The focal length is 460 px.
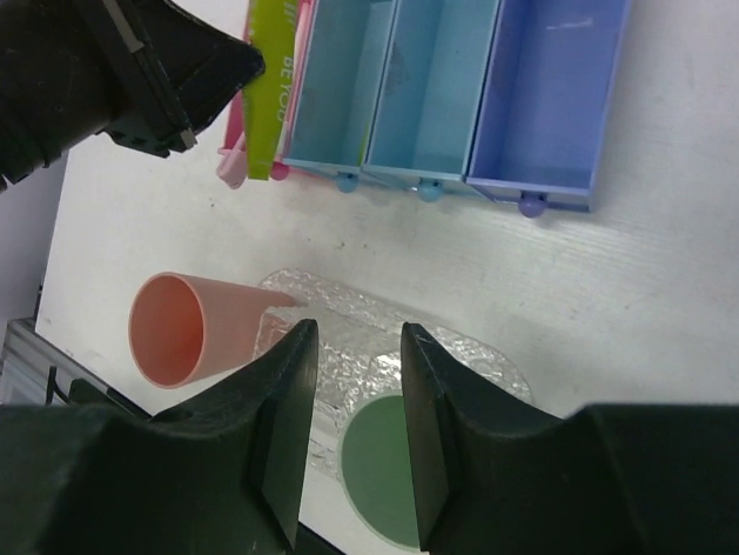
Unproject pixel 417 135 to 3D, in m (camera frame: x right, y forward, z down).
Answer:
(0.040, 0.386, -0.119)

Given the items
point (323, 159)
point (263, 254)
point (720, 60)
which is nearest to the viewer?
point (720, 60)

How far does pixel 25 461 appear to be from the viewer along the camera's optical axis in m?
0.031

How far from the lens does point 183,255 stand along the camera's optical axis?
52.9 cm

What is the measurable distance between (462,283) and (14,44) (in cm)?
30.5

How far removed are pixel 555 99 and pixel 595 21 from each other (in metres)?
0.058

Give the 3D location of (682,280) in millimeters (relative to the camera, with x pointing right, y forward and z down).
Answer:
(206, 303, 2)

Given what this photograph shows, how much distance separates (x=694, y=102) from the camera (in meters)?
0.301

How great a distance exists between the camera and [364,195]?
0.417 metres

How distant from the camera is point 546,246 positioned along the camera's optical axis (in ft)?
1.126

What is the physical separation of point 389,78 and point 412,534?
0.295 metres

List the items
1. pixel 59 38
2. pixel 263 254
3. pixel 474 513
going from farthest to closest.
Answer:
pixel 263 254
pixel 59 38
pixel 474 513

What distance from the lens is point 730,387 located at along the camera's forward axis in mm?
290

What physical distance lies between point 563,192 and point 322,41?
231 mm

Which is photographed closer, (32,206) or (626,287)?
(626,287)

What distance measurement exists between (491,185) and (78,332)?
0.600 metres

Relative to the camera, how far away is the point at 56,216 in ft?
2.164

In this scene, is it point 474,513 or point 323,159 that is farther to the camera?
point 323,159

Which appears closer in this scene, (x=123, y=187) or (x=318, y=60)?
(x=318, y=60)

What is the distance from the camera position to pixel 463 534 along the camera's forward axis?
0.227 feet

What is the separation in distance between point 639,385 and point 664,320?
47 mm

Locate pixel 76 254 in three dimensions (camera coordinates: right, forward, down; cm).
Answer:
(-40.5, 63.2, -3.2)

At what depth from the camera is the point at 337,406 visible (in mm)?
423
